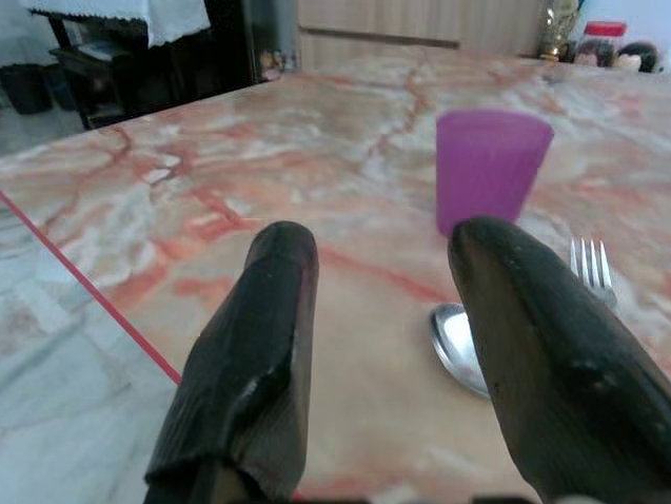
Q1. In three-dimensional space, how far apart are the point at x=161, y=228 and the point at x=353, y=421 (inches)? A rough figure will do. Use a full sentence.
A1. The segment joining the point at x=161, y=228 and the point at x=353, y=421 has a length of 9 in.

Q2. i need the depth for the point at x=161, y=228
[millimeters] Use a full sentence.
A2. Seen from the camera, the point at x=161, y=228 lies at a depth of 335 mm.

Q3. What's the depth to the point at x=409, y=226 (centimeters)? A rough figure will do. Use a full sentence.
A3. Measured from the camera, the point at x=409, y=226 is 33 cm away.

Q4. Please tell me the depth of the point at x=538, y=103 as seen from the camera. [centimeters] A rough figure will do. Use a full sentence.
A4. Looking through the camera, the point at x=538, y=103 is about 59 cm away.

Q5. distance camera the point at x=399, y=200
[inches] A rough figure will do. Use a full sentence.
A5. Seen from the camera, the point at x=399, y=200 lies at a depth of 14 in.

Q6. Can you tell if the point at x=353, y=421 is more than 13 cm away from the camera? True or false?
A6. True.

